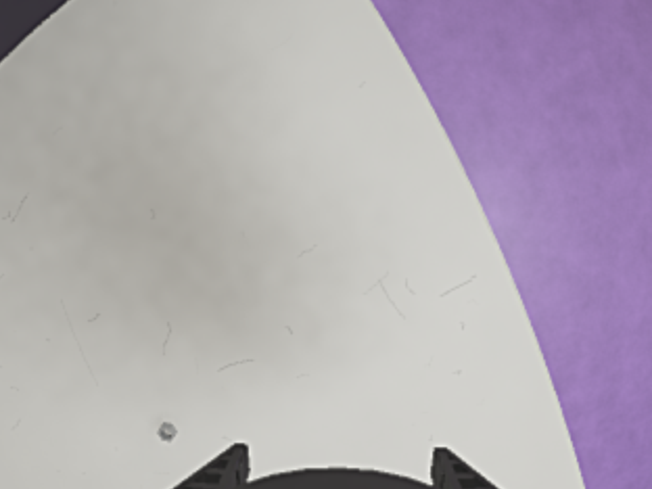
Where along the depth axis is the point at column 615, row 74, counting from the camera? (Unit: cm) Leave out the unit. 76.7
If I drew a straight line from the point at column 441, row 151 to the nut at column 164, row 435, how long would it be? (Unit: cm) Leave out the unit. 21.1
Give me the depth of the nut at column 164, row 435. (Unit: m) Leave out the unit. 0.236
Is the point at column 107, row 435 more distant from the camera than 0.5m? Nope
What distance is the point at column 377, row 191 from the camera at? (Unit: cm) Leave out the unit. 21.3
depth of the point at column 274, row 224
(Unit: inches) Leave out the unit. 8.5
